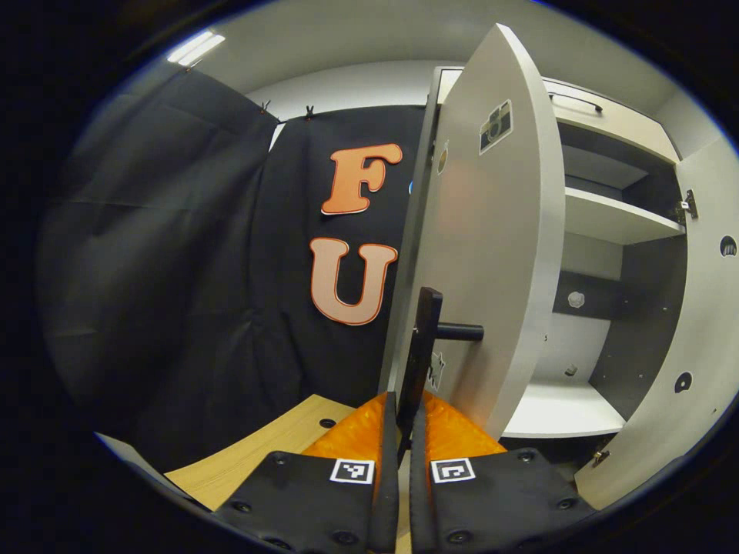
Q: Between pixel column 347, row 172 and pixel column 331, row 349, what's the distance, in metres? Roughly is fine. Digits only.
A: 0.65
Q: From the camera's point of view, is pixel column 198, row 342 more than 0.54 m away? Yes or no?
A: yes
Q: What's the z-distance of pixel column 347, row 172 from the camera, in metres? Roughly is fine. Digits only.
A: 0.72
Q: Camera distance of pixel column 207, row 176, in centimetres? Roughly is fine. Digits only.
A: 67
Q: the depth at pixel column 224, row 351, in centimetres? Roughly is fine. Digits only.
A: 80
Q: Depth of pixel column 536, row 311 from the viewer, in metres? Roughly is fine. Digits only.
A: 0.08
